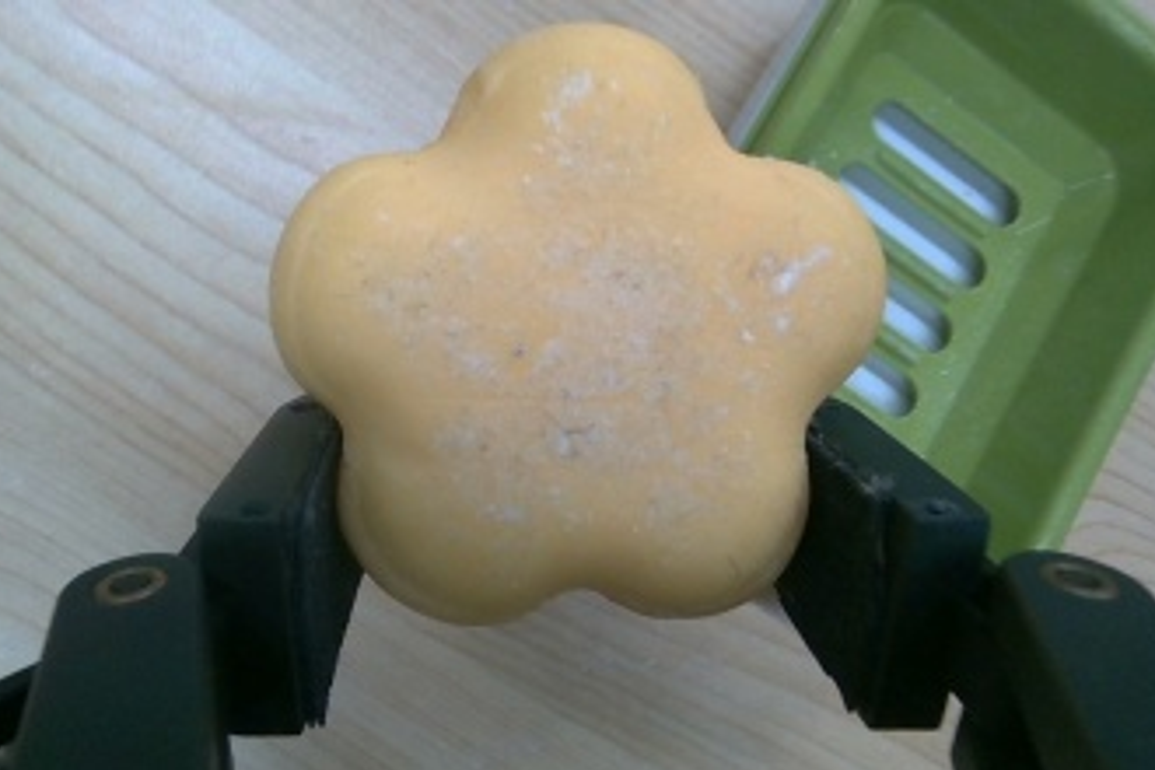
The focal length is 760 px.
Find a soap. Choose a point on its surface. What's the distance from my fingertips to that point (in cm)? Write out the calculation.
Where the fingertips would meet: pixel (576, 463), depth ≈ 11.2 cm
Soap: pixel (572, 323), depth ≈ 7.0 cm
Forward = object depth − fingertip depth = 7.0 − 11.2 = -4.2 cm
Right of the fingertips ≈ -0.4 cm
Down from the fingertips ≈ -1.5 cm
Straight-line distance = √(forward² + right² + down²) = √((-4.2)² + (-0.4)² + (-1.5)²) = 4.5 cm
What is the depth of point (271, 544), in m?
0.065
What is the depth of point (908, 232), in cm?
17.4
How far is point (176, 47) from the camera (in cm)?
15.5
